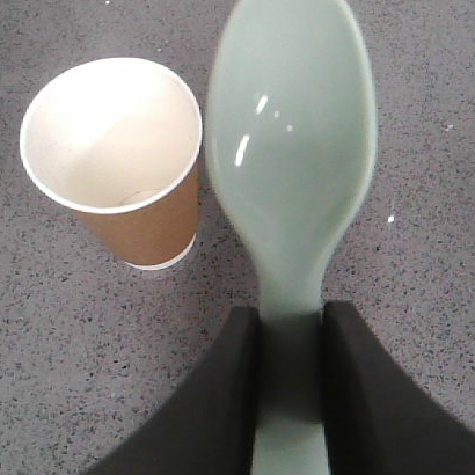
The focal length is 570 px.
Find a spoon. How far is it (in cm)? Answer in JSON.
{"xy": [291, 154], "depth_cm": 14.2}
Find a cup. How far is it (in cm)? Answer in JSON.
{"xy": [116, 159], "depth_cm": 34.8}
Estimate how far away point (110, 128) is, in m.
0.330
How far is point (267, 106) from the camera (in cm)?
14.3
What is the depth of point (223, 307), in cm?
37.0
